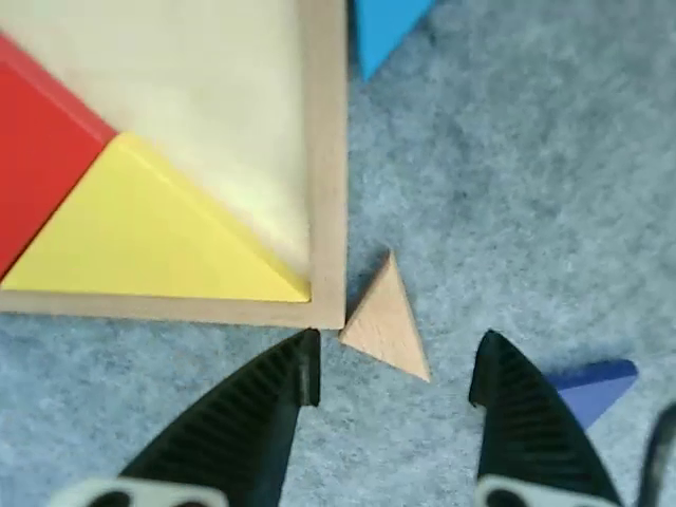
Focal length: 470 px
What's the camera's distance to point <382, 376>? It's roughly 17 centimetres from the lens.
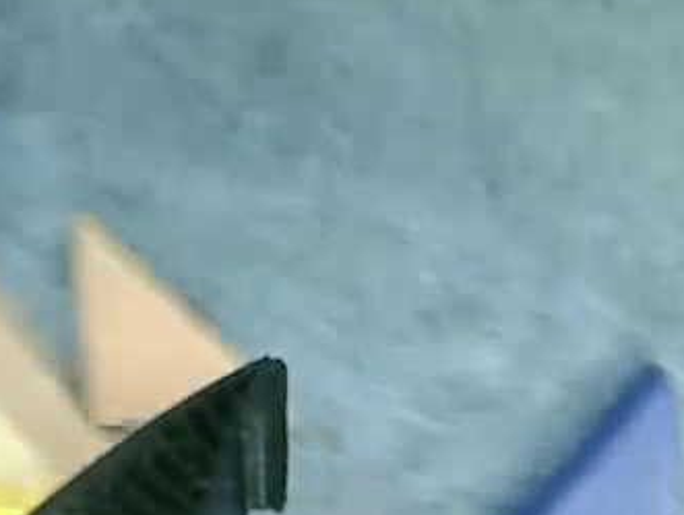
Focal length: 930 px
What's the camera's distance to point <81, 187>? It's roughly 16 centimetres from the lens.
